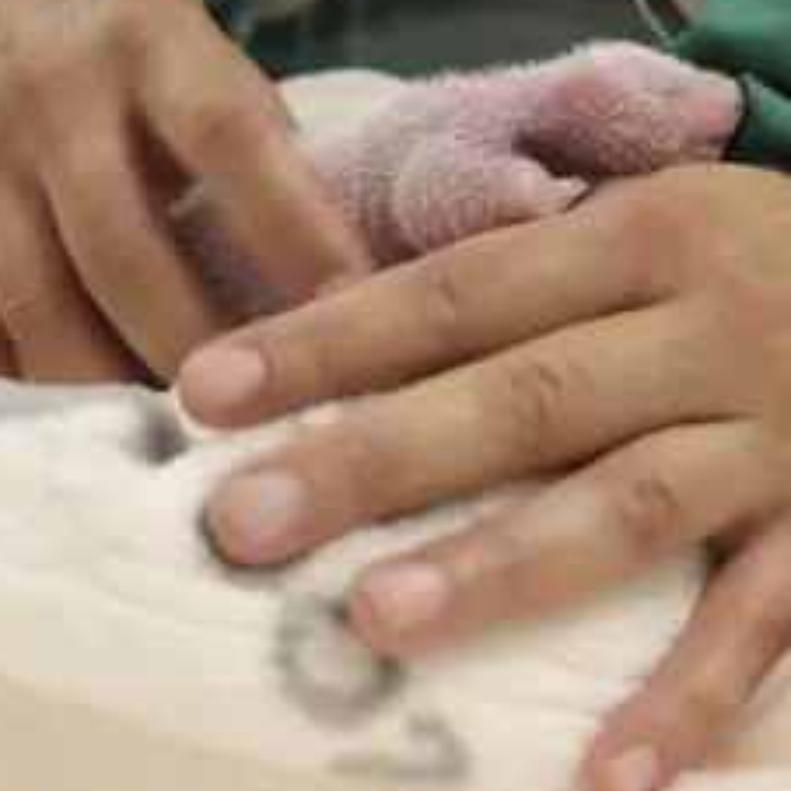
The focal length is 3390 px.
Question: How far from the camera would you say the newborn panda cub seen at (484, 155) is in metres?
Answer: 0.777 metres

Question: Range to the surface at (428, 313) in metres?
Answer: 0.736 metres

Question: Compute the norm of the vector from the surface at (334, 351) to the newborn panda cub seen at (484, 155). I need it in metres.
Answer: 0.073 metres

